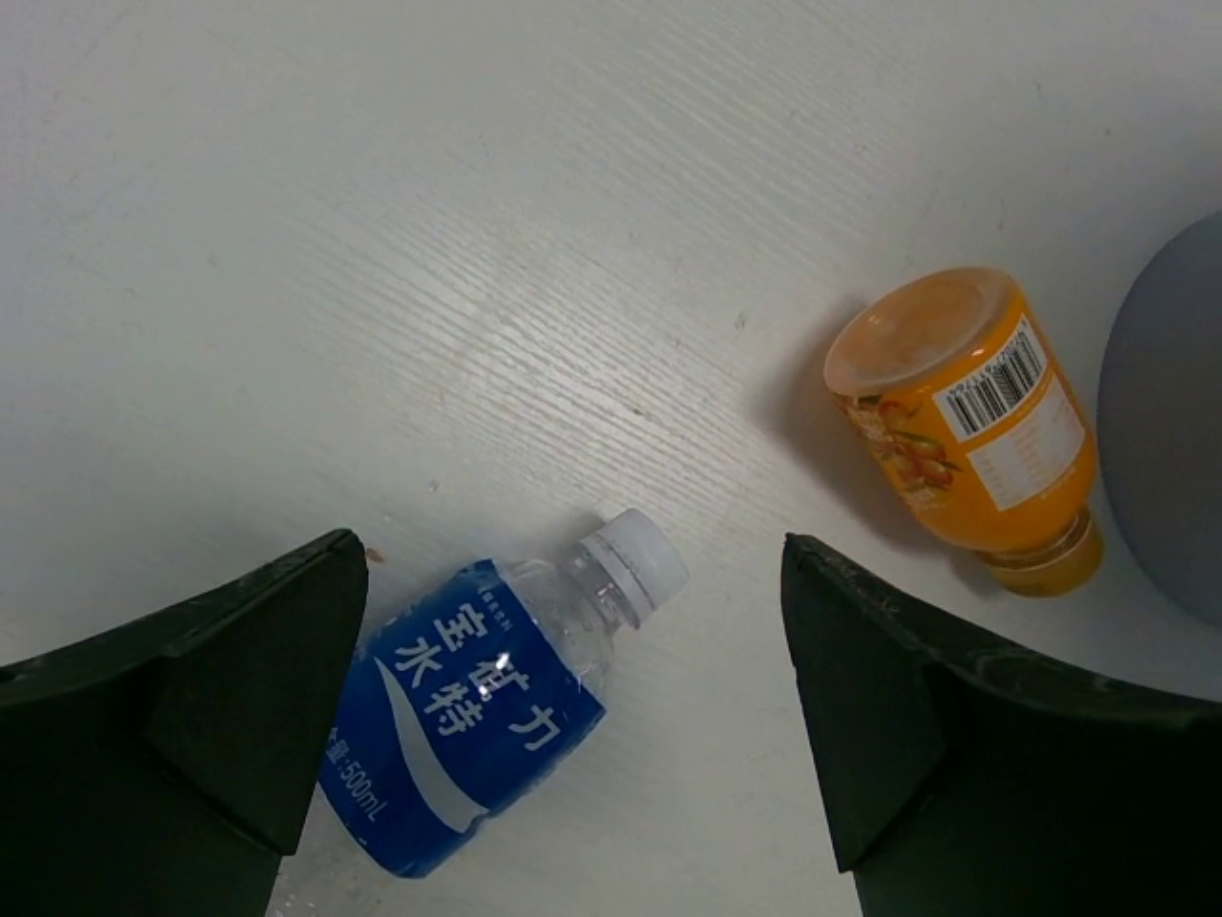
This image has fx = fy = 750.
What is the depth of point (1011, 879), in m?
0.069
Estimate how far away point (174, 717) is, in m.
0.084
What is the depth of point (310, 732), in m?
0.122
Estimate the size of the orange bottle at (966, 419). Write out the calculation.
True span ≈ 12.1 cm
Edge pixels: (899, 289), (1056, 593)
Span in the image = √((1056 − 899)² + (593 − 289)²) = 342 px
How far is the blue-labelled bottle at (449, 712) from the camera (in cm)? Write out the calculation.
True span ≈ 11.4 cm
Edge pixels: (335, 809), (662, 534)
Span in the image = √((662 − 335)² + (809 − 534)²) = 427 px
Depth = focal length × true span ÷ span in the image = 750 × 11.4 ÷ 427 = 20.0 cm
